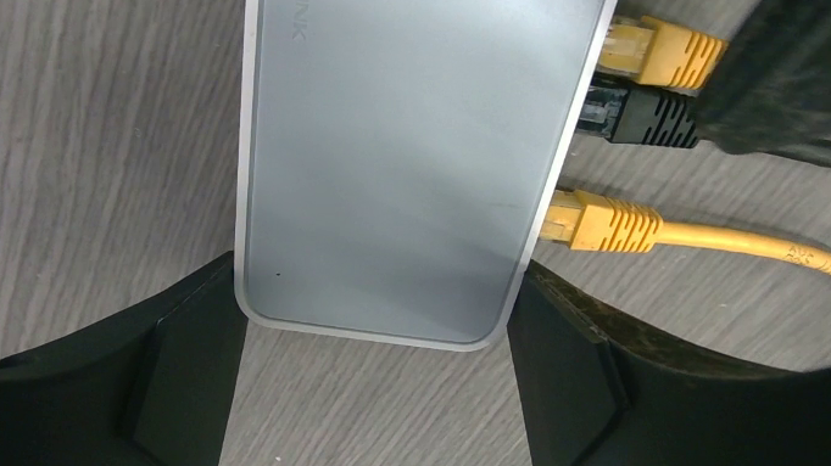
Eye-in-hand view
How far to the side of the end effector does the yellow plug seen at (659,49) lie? My estimate is 6 centimetres to the right.
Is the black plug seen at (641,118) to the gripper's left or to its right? Pretty sure it's right.
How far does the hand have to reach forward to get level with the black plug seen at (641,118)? The black plug seen at (641,118) is 1 centimetre ahead.
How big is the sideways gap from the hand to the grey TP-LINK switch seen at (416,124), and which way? Roughly 1 centimetre to the right.
